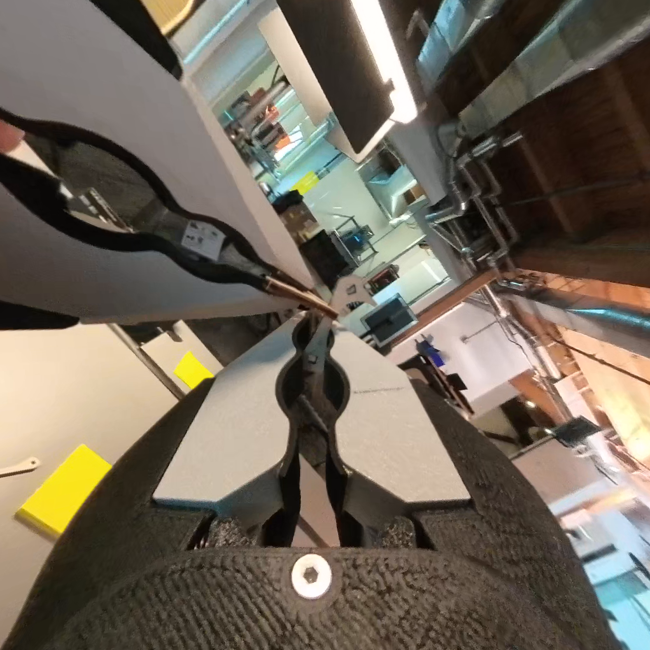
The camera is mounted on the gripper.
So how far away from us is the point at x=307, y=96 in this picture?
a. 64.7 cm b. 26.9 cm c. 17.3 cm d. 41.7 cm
a.
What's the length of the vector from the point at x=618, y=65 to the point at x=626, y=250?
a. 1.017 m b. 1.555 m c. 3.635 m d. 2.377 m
b.
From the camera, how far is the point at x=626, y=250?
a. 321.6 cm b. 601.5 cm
a.
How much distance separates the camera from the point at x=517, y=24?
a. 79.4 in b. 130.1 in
b.
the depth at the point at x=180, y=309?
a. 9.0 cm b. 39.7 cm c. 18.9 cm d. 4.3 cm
a.
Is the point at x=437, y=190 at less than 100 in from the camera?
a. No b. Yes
a.
